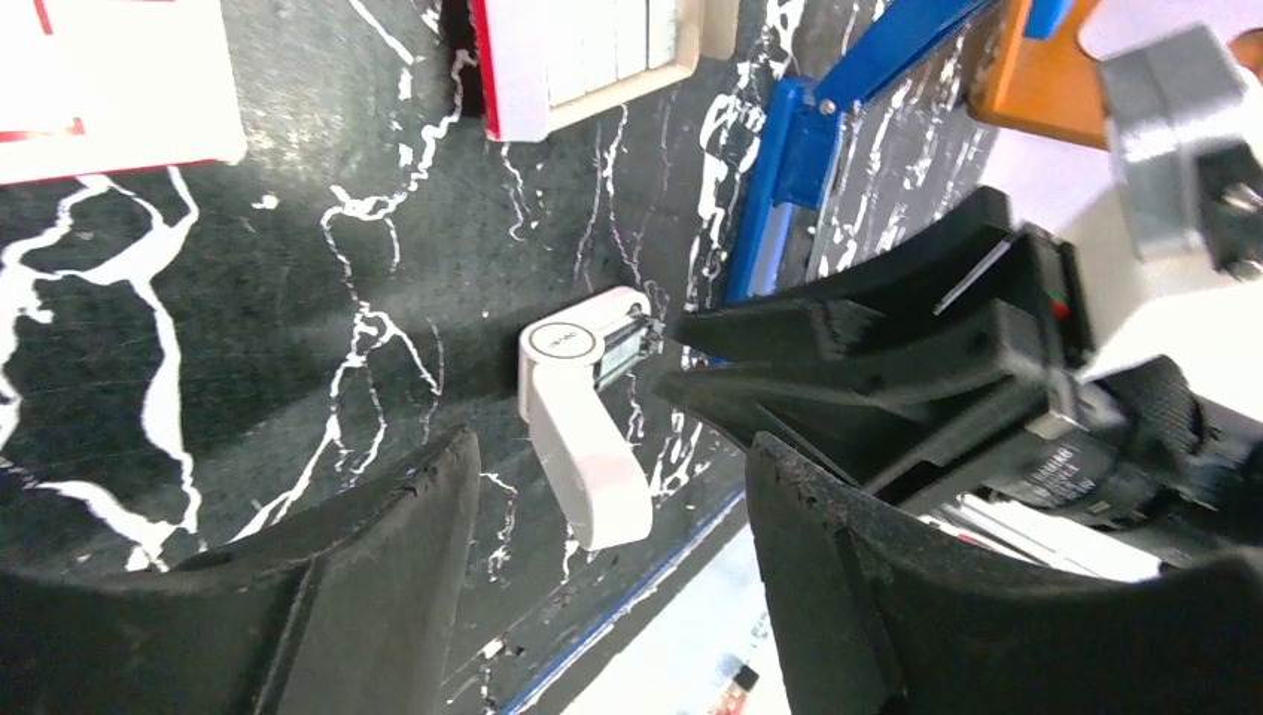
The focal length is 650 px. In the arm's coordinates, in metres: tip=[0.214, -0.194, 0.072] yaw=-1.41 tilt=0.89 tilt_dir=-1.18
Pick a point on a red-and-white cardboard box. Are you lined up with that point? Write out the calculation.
Red-and-white cardboard box: pixel (116, 78)
Going straight down, the gripper lands at: (443, 337)
Error right in the image ≈ -0.051 m
Error up in the image ≈ 0.083 m
Image right, in the arm's axes = (cos(yaw), sin(yaw)) = (cos(-1.41), sin(-1.41)) = (0.160, -0.987)
Image up, in the arm's axes = (-sin(yaw), cos(yaw)) = (0.987, 0.160)
Move = error right · image right + error up · image up = -0.051 · (0.160, -0.987) + 0.083 · (0.987, 0.160) = (0.074, 0.064) m
New position = tip + move = (0.214, -0.194) + (0.074, 0.064) = (0.288, -0.130) m
Distance to move = √(0.074² + 0.064²) = 0.098 m
Lined up (within 0.02 m)? 0.098 ≥ 0.02, so no
